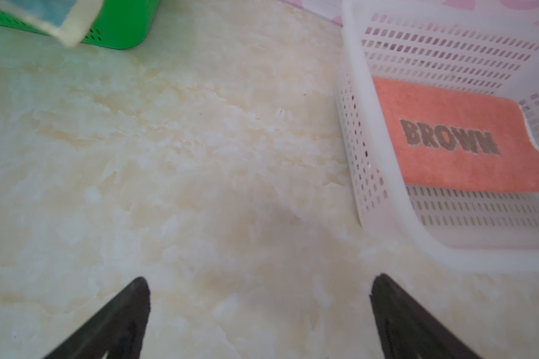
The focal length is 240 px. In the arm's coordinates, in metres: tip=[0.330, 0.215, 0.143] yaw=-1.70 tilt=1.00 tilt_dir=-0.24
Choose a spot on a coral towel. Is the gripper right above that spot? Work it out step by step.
Coral towel: pixel (462, 142)
Going straight down, the gripper lands at: (232, 294)
Gap right in the image ≈ 0.287 m
Gap up in the image ≈ 0.157 m
Image right, in the arm's axes = (cos(yaw), sin(yaw)) = (cos(-1.70), sin(-1.70)) = (-0.129, -0.992)
Image up, in the arm's axes = (-sin(yaw), cos(yaw)) = (0.992, -0.129)
Move = gap right × image right + gap up × image up = 0.287 × (-0.129, -0.992) + 0.157 × (0.992, -0.129) = (0.119, -0.305) m
Target = tip + move = (0.330, 0.215) + (0.119, -0.305) = (0.449, -0.090) m
Distance to move = √(0.119² + (-0.305)²) = 0.327 m
Lined up (within 0.02 m)? 0.327 ≥ 0.02, so no
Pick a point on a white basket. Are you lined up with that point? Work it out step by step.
White basket: pixel (441, 46)
Going straight down, the gripper lands at: (232, 294)
Gap right in the image ≈ 0.251 m
Gap up in the image ≈ 0.257 m
Image right, in the arm's axes = (cos(yaw), sin(yaw)) = (cos(-1.70), sin(-1.70)) = (-0.129, -0.992)
Image up, in the arm's axes = (-sin(yaw), cos(yaw)) = (0.992, -0.129)
Move = gap right × image right + gap up × image up = 0.251 × (-0.129, -0.992) + 0.257 × (0.992, -0.129) = (0.223, -0.282) m
Target = tip + move = (0.330, 0.215) + (0.223, -0.282) = (0.553, -0.067) m
Distance to move = √(0.223² + (-0.282)²) = 0.360 m
Lined up (within 0.02 m)? 0.360 ≥ 0.02, so no
